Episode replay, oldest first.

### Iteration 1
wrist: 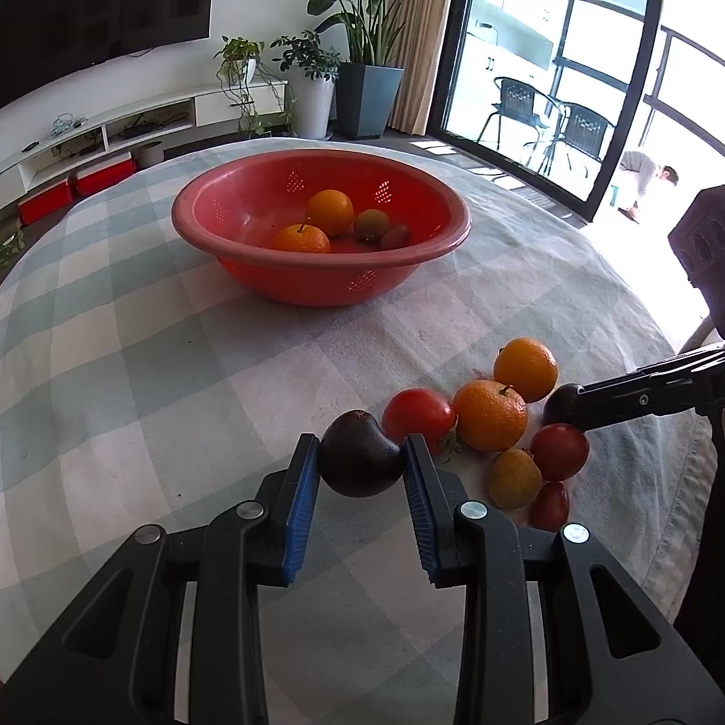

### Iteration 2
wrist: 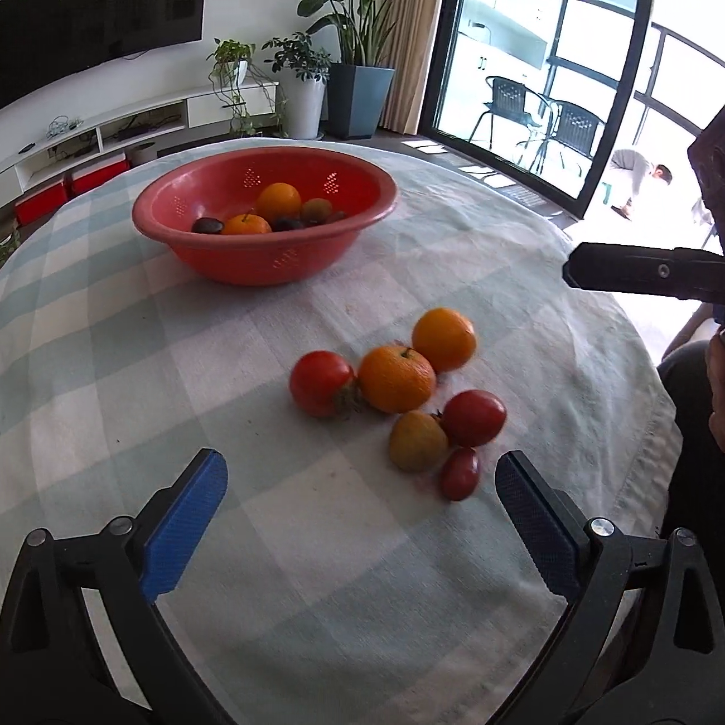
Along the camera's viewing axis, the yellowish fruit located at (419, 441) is 149 mm out.
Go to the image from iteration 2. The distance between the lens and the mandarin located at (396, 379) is 157 mm.
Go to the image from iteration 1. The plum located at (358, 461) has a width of 29 mm.
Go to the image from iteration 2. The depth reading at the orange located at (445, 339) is 179 mm.
